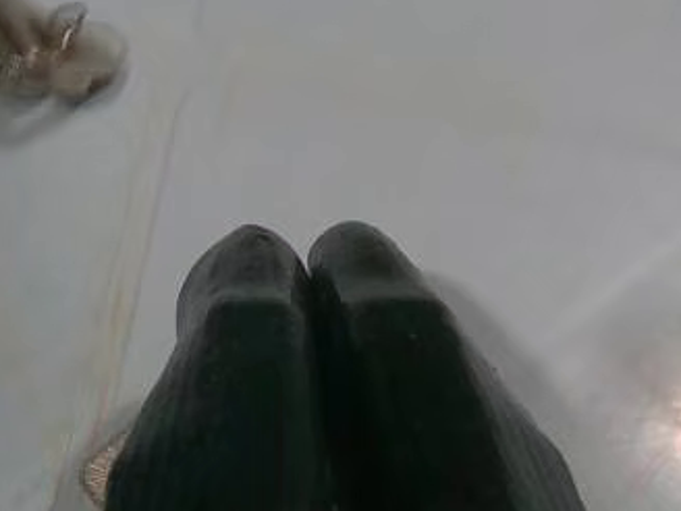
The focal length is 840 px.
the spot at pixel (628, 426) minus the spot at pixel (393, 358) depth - 0.045 m
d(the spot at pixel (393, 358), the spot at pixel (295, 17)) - 0.102 m
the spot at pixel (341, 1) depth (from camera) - 0.160 m
